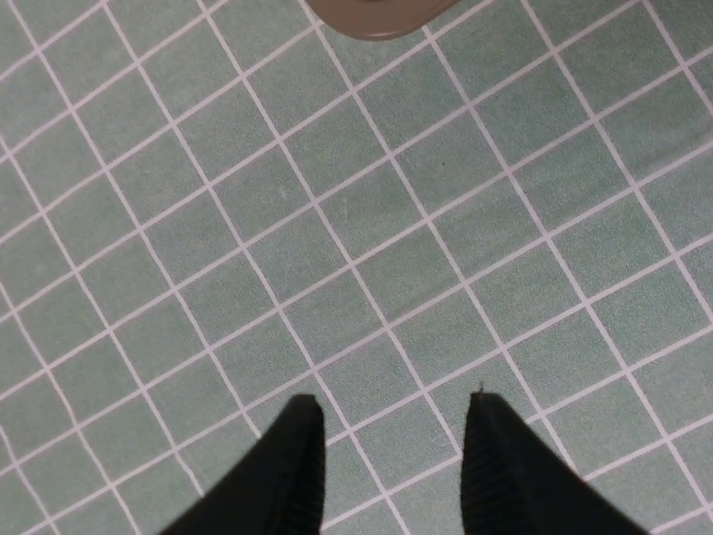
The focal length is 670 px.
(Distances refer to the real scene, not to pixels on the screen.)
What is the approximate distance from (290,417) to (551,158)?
267 millimetres

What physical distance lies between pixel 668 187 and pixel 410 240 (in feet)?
0.42

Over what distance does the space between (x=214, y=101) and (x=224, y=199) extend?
5.4 centimetres

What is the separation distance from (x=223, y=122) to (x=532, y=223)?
175 mm

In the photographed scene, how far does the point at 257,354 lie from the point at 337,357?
0.05 meters

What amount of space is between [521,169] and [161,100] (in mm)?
201

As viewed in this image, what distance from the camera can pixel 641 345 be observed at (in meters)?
0.33

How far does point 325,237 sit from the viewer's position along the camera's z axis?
1.192 ft

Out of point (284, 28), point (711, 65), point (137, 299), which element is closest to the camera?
point (711, 65)

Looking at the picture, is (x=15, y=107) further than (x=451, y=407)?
Yes

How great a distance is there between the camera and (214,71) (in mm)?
372

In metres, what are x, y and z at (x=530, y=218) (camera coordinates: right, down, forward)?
(0.089, -0.025, 0.340)

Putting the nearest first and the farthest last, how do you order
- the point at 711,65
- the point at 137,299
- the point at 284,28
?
1. the point at 711,65
2. the point at 284,28
3. the point at 137,299

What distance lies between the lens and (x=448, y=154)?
347 millimetres

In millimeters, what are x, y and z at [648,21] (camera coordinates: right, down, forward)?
(141, -119, 323)

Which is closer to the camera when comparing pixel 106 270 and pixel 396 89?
pixel 396 89

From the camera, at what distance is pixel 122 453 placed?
1.299 feet

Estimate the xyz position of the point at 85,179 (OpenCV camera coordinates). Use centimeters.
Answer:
(-15.5, -5.0, 39.1)

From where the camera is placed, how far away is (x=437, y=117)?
0.35 meters

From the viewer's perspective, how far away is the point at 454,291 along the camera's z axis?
1.150 ft

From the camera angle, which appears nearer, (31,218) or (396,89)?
(396,89)

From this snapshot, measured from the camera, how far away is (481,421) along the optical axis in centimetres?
10.3

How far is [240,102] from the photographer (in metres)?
0.37
